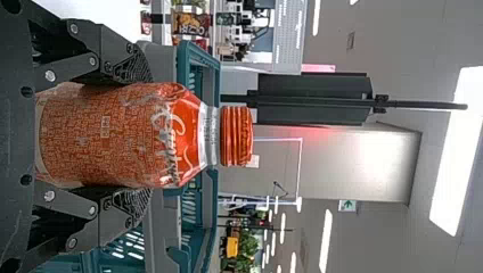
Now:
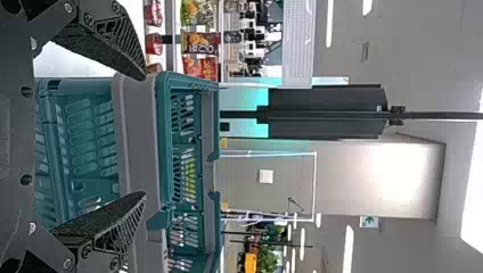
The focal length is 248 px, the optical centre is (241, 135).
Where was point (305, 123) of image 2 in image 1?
[294, 109]
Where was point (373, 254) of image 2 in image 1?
[349, 236]
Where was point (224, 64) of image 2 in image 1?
[216, 46]
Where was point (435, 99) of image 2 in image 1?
[414, 90]
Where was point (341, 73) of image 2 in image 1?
[327, 61]
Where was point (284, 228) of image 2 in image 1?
[265, 213]
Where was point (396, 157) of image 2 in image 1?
[377, 144]
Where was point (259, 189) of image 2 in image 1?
[246, 173]
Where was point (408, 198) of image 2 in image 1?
[385, 183]
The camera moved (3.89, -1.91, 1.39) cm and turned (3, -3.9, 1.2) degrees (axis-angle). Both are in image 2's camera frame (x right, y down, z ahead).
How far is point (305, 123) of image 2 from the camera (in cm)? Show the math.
In image 1: (294, 109)
Lens distortion: small
With the camera's turn undone = (294, 109) rotated by (-3, 3.9, -1.2) degrees = (311, 120)
Shift in x = 311 − 305 = 6 px, too small to triangulate
Depth ≈ 152.4 cm
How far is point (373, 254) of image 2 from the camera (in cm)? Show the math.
In image 1: (349, 236)
Lens distortion: small
With the camera's turn undone = (349, 236) rotated by (-3, 3.9, -1.2) degrees = (375, 253)
Shift in x = 375 − 373 = 2 px, too small to triangulate
Depth ≈ 322.2 cm
